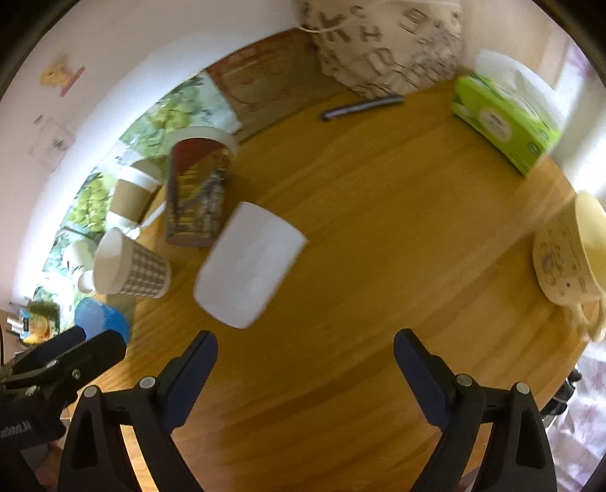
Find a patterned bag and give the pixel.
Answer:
[386,45]

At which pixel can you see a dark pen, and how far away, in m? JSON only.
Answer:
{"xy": [362, 106], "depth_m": 0.229}

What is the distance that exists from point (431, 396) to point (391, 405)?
4.39 inches

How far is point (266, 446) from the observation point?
0.168 meters

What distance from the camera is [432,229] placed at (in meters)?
0.185

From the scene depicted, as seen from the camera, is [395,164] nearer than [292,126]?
Yes

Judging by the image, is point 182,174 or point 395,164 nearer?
point 182,174

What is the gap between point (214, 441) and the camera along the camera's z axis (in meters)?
0.180

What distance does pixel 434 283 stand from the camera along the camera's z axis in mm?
173

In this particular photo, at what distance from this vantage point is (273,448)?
0.547 ft

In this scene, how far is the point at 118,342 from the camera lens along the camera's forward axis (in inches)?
3.34

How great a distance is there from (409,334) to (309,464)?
0.163m

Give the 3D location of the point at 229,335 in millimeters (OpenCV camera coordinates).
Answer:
(-72, 64, 205)

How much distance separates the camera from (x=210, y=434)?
18.2 centimetres

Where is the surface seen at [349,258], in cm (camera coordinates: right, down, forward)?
(3.6, -0.7, 19.7)

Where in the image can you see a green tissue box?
(504,121)

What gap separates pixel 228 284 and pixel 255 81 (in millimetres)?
302

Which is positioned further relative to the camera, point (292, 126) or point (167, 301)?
point (292, 126)

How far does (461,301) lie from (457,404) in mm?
133

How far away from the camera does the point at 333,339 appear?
0.183m
